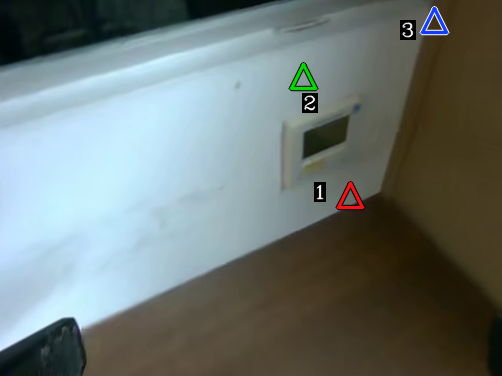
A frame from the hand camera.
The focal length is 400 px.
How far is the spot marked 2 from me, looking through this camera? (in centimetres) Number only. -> 50.4
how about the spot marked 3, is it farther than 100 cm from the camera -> no
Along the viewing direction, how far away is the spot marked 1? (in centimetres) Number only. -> 74.6
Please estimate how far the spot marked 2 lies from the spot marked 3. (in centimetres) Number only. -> 20.5
